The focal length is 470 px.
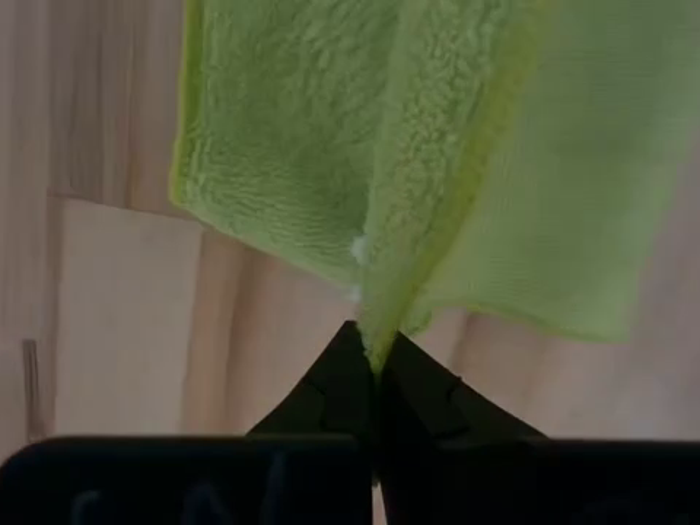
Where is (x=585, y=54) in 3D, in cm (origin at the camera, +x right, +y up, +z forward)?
(6.7, 5.9, 13.7)

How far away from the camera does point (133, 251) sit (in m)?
0.146

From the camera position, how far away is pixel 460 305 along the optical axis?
0.537ft

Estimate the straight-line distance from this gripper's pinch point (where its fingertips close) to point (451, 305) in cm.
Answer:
6.2

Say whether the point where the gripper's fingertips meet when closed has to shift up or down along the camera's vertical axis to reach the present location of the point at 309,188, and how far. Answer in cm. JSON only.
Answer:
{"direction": "up", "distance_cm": 4.2}

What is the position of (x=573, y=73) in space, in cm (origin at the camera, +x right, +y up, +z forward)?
(6.4, 5.5, 13.9)

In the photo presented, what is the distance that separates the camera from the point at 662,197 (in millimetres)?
157

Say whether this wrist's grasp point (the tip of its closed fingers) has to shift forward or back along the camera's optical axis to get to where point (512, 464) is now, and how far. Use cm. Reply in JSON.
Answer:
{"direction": "back", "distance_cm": 6.9}

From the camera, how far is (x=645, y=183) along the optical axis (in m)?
0.153

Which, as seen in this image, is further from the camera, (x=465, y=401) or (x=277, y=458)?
(x=465, y=401)

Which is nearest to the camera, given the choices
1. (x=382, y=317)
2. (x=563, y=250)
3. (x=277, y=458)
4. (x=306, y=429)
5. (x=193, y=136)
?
(x=277, y=458)

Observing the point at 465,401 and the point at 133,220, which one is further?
the point at 133,220

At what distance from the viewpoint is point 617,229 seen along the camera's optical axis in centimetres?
15.7

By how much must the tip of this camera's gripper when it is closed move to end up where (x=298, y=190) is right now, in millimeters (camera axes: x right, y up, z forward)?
(-21, 42, 32)

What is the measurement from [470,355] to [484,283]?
3.3 centimetres

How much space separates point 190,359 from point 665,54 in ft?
0.580

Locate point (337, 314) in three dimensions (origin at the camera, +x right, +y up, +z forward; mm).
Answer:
(-5, -18, 165)

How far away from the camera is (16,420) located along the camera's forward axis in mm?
164

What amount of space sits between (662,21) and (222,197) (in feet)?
0.446

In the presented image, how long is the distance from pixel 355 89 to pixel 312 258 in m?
0.052

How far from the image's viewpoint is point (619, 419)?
0.662ft

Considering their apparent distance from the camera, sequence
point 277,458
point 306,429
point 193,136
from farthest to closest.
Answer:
point 193,136 > point 306,429 > point 277,458

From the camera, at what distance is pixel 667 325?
0.186 m

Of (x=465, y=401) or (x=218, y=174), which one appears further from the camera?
(x=218, y=174)

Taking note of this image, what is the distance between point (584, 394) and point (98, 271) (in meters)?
0.188

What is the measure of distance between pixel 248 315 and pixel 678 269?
0.514ft

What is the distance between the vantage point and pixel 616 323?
0.568 ft
